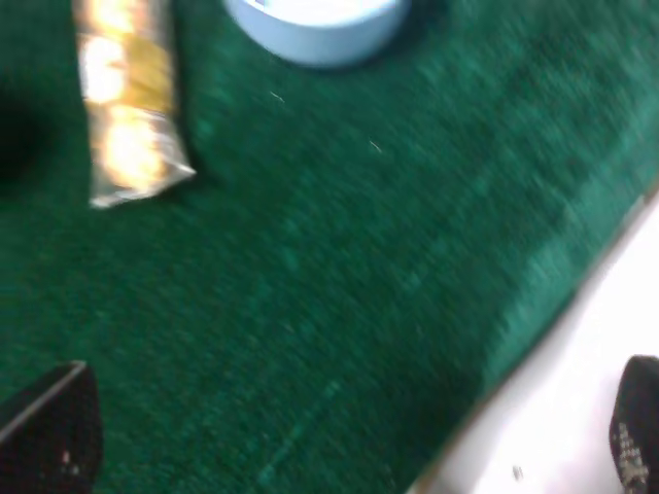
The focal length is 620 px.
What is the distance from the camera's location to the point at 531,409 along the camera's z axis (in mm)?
331

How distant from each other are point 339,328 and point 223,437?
0.080 metres

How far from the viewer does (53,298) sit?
330 millimetres

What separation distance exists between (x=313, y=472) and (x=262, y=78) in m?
0.219

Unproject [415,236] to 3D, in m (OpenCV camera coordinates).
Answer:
(0.048, -0.004, 0.347)

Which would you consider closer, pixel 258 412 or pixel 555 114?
pixel 258 412

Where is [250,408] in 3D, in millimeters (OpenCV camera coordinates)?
(-40, 84, 322)

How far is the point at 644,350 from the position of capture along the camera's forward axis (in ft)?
1.115

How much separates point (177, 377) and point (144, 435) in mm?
32

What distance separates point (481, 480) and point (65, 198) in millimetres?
265

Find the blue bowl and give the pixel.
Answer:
[320,21]

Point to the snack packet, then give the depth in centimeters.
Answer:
(125, 103), 32.6 centimeters

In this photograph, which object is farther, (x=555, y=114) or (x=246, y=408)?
(x=555, y=114)

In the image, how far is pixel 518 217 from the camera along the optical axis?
352mm

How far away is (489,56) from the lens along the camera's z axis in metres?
0.374

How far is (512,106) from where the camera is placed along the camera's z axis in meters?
0.367

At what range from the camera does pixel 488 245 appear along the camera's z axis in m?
0.348

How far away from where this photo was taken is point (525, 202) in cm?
35.5
